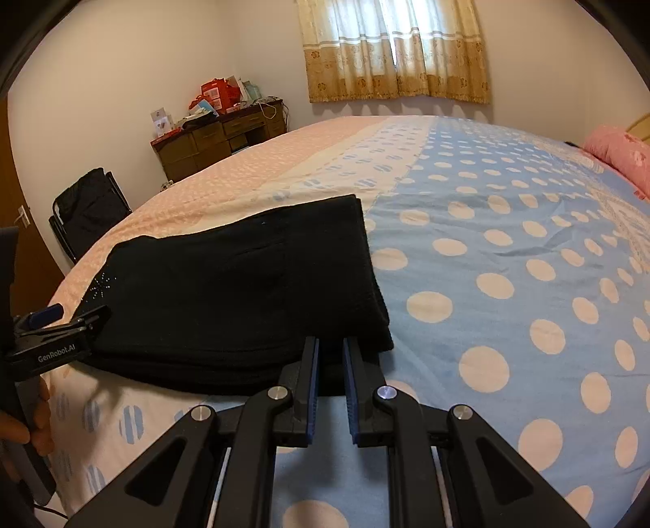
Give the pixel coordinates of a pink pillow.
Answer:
[621, 154]

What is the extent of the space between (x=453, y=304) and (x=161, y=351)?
18.4 cm

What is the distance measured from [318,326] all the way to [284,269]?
0.047 meters

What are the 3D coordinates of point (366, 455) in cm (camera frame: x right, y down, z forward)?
(1.8, 8.1, 9.3)

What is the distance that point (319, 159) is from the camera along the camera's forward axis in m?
0.449

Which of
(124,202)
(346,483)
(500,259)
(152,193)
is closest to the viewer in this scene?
(346,483)

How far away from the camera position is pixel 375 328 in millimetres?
113

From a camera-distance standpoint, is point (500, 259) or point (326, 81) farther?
point (326, 81)

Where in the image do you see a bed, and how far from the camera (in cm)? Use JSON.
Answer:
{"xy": [487, 252], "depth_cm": 18.0}

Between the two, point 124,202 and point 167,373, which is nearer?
point 167,373

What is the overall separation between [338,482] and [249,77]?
2924 millimetres

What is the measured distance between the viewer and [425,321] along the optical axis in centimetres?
14.4

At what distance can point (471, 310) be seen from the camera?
14.2cm

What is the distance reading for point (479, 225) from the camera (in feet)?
0.687

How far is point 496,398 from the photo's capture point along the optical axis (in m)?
0.097

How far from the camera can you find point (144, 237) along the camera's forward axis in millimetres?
239

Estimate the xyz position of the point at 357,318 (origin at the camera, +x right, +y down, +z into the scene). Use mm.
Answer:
(14, 18, 114)

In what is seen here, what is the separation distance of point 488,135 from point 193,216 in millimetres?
832

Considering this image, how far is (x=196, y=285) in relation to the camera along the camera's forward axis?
15.9 centimetres
